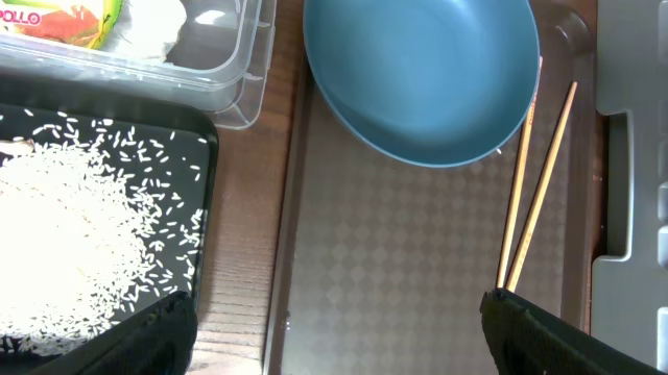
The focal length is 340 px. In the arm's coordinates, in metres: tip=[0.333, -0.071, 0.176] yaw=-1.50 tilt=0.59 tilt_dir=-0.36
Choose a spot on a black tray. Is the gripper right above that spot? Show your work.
Black tray: pixel (157, 118)
Spot straight below the gripper: (273, 246)
Error right in the image: about -0.088 m
Error up in the image: about 0.095 m
Image right, in the arm's axes = (cos(yaw), sin(yaw)) = (cos(-1.50), sin(-1.50)) = (0.071, -0.997)
Image up, in the arm's axes = (-sin(yaw), cos(yaw)) = (0.997, 0.071)
Move = error right * image right + error up * image up = -0.088 * (0.071, -0.997) + 0.095 * (0.997, 0.071) = (0.088, 0.094) m
Goal = tip + move = (0.333, -0.071) + (0.088, 0.094) = (0.421, 0.023) m
Distance to move = sqrt(0.088^2 + 0.094^2) = 0.129 m
Lined up (within 0.02 m)? 0.129 >= 0.02, so no
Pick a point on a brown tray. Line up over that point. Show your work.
Brown tray: pixel (390, 235)
Spot straight below the gripper: (273, 246)
Error right in the image: about 0.100 m
Error up in the image: about 0.008 m
Image right, in the arm's axes = (cos(yaw), sin(yaw)) = (cos(-1.50), sin(-1.50)) = (0.071, -0.997)
Image up, in the arm's axes = (-sin(yaw), cos(yaw)) = (0.997, 0.071)
Move = error right * image right + error up * image up = 0.100 * (0.071, -0.997) + 0.008 * (0.997, 0.071) = (0.015, -0.099) m
Goal = tip + move = (0.333, -0.071) + (0.015, -0.099) = (0.348, -0.170) m
Distance to move = sqrt(0.015^2 + (-0.099)^2) = 0.100 m
Already lined up (within 0.02 m)? 0.100 >= 0.02, so no
